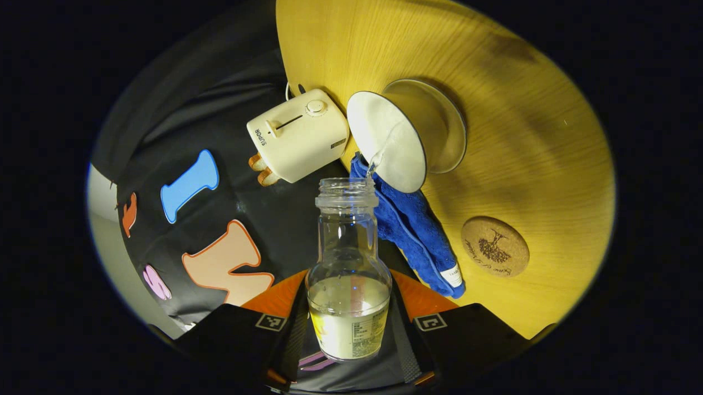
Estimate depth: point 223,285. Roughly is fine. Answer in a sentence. It's 386 mm away.
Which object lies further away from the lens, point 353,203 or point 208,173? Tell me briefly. Probably point 208,173.
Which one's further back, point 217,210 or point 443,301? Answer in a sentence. I think point 217,210.
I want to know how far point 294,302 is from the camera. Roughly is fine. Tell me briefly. Depth: 82 mm.
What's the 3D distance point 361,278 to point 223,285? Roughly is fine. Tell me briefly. Close to 566 mm.
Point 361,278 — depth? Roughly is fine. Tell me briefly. Close to 92 mm.
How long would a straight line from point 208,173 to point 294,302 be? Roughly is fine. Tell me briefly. ~558 mm
